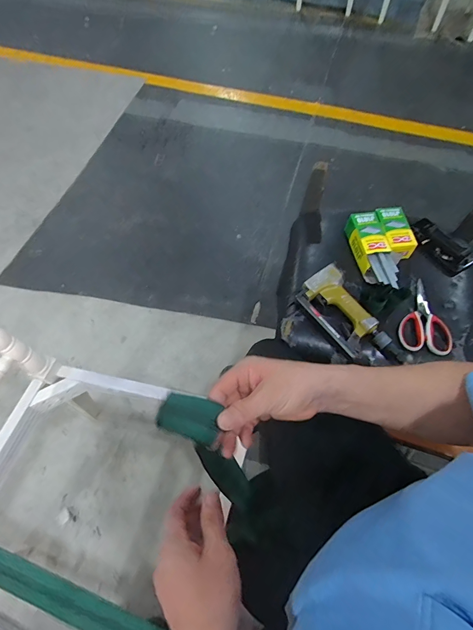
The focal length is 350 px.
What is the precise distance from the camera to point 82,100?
199.4 centimetres

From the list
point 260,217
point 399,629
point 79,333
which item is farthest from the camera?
point 260,217

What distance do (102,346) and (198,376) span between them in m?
0.383

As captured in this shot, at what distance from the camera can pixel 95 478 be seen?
102.4cm

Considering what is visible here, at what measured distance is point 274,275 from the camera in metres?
1.371

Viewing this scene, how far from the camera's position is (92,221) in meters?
1.501

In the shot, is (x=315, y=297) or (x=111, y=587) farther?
(x=111, y=587)

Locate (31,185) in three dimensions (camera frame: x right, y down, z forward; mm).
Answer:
(-1044, -662, 1766)

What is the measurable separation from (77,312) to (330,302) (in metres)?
0.938

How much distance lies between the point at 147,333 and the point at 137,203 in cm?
80.8

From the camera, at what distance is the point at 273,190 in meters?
1.674

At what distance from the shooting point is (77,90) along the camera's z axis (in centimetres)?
198.6

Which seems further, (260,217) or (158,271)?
(260,217)

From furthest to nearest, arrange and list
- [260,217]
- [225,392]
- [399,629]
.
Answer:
[260,217] > [225,392] > [399,629]

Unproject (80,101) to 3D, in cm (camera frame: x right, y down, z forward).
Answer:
(-89.6, -122.7, 199.3)

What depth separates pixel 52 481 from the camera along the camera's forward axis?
1.008 meters

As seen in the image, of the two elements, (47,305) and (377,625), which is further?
(47,305)

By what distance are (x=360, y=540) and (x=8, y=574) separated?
1.842ft

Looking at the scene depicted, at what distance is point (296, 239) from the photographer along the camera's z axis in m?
0.916

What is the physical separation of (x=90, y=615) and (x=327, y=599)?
0.412 meters

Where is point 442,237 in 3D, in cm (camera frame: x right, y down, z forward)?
(48.8, -18.3, 82.0)

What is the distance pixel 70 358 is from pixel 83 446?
1.002ft

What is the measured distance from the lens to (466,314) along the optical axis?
2.399ft
